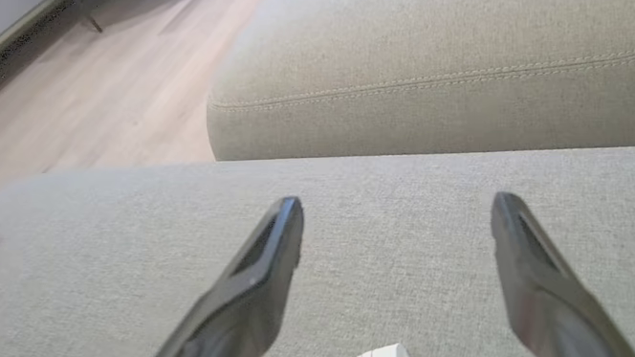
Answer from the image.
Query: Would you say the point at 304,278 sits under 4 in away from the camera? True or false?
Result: false
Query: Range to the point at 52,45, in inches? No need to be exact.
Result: ~92 in
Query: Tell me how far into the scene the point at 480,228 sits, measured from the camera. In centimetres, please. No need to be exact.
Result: ~24 cm
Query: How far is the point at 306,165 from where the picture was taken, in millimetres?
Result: ~379 mm
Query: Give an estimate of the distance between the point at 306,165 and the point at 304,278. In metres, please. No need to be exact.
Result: ~0.13 m
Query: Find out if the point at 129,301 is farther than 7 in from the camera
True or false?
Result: true
